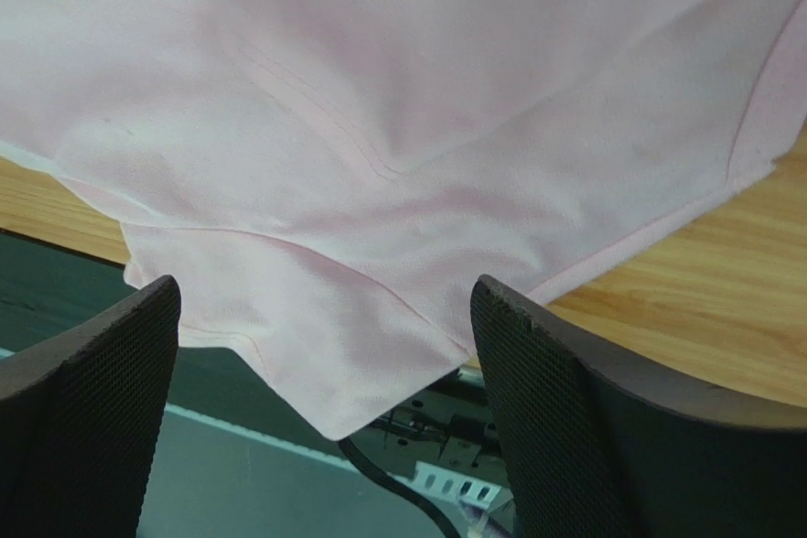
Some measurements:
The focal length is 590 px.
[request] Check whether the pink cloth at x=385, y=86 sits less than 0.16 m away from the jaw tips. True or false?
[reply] True.
